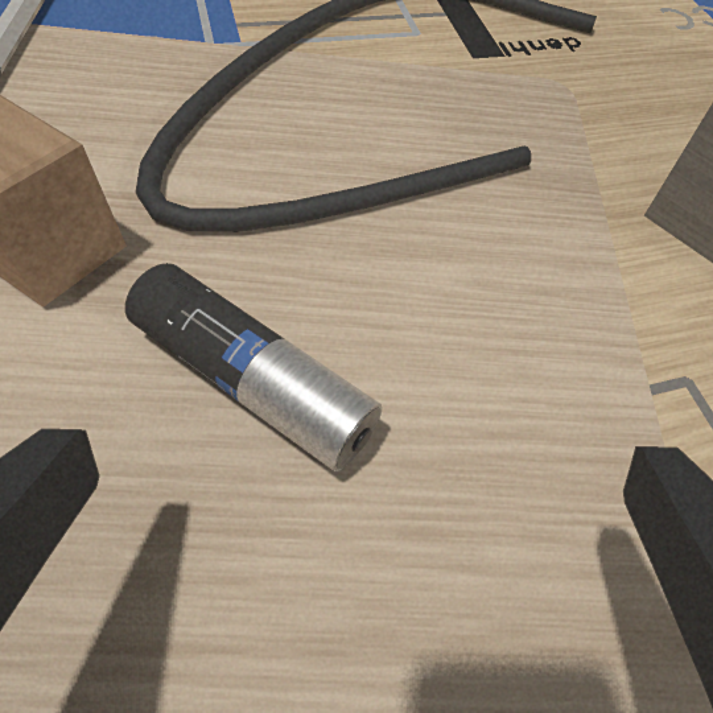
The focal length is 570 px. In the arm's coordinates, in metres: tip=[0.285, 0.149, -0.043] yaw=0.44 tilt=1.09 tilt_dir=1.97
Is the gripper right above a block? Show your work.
Block: at (12, 188)
Where the gripper would land, going straight down: (354, 527)
Gap right in the picture ≈ -0.080 m
Gap up in the picture ≈ 0.060 m
Picture right, in the arm's axes = (cos(yaw), sin(yaw)) = (cos(0.44), sin(0.44)) = (0.905, 0.426)
Picture up, in the arm's axes = (-sin(yaw), cos(yaw)) = (-0.426, 0.905)
Move = gap right × picture right + gap up × picture up = -0.080 × (0.905, 0.426) + 0.060 × (-0.426, 0.905) = (-0.098, 0.020) m
New position = tip + move = (0.285, 0.149) + (-0.098, 0.020) = (0.187, 0.169) m
Length of the move = √((-0.098)² + 0.020²) = 0.100 m
Lined up (within 0.02 m)? 0.100 ≥ 0.02, so no
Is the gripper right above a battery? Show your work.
Battery: at (254, 365)
Where the gripper would land, going straight down: (354, 527)
Gap right in the picture ≈ -0.024 m
Gap up in the picture ≈ 0.030 m
Picture right, in the arm's axes = (cos(yaw), sin(yaw)) = (cos(0.44), sin(0.44)) = (0.905, 0.426)
Picture up, in the arm's axes = (-sin(yaw), cos(yaw)) = (-0.426, 0.905)
Move = gap right × picture right + gap up × picture up = -0.024 × (0.905, 0.426) + 0.030 × (-0.426, 0.905) = (-0.035, 0.017) m
New position = tip + move = (0.285, 0.149) + (-0.035, 0.017) = (0.250, 0.166) m
Length of the move = √((-0.035)² + 0.017²) = 0.039 m
Lined up (within 0.02 m)? 0.039 ≥ 0.02, so no
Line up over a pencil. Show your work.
Pencil: at (3, 41)
Where the gripper would land, going straight down: (354, 527)
Gap right in the picture ≈ -0.133 m
Gap up in the picture ≈ 0.160 m
Picture right, in the arm's axes = (cos(yaw), sin(yaw)) = (cos(0.44), sin(0.44)) = (0.905, 0.426)
Picture up, in the arm's axes = (-sin(yaw), cos(yaw)) = (-0.426, 0.905)
Move = gap right × picture right + gap up × picture up = -0.133 × (0.905, 0.426) + 0.160 × (-0.426, 0.905) = (-0.189, 0.088) m
New position = tip + move = (0.285, 0.149) + (-0.189, 0.088) = (0.096, 0.237) m
Length of the move = √((-0.189)² + 0.088²) = 0.208 m
Lined up before the move (within 0.02 m)? 0.208 ≥ 0.02, so no
